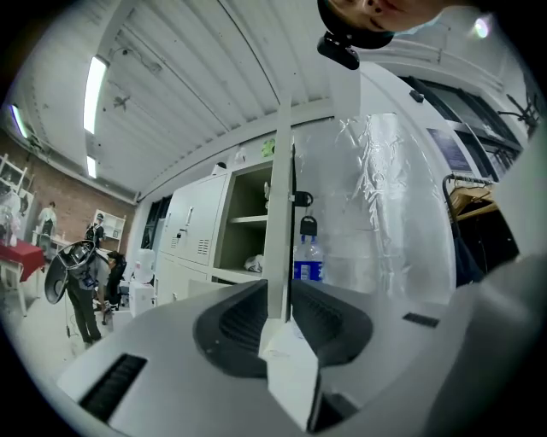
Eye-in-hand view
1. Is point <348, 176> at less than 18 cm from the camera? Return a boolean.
false
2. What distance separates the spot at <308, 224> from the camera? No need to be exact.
16 cm
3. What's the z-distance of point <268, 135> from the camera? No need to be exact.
125 cm
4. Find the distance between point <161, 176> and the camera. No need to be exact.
221 cm
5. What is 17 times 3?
51
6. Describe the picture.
A fisheye view from a gripper shows a white room with lockers and open shelves, a shiny plastic-wrapped object, a clothes rack, part of a person's face at the top and several people in the background on the left.
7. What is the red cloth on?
A table on the left
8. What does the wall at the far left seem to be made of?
It seems to be made of brick.
